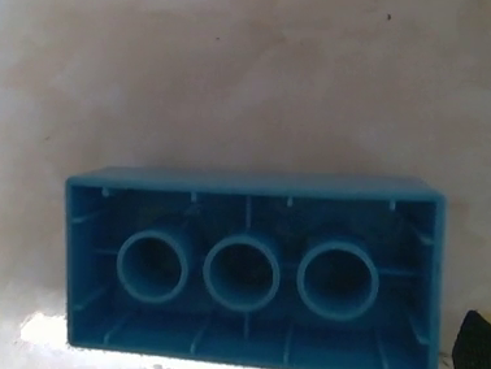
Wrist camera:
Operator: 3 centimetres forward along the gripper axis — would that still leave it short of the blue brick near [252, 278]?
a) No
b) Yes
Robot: a) No
